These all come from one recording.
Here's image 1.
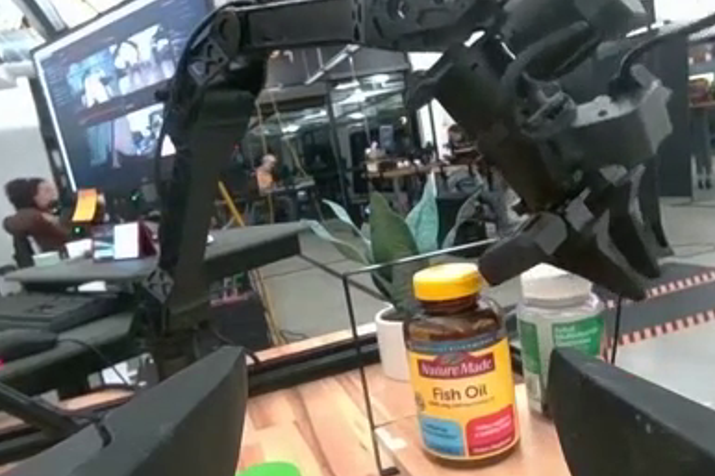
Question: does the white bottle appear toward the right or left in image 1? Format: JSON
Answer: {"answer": "right"}

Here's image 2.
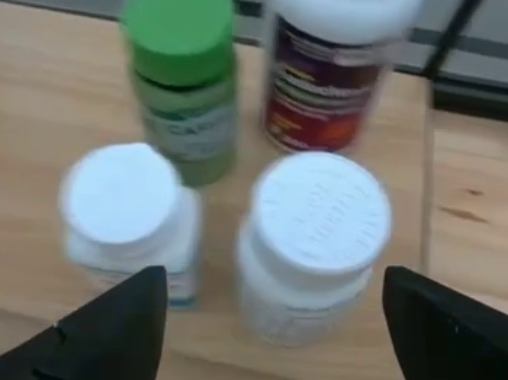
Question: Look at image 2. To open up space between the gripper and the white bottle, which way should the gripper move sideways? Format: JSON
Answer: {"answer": "right"}

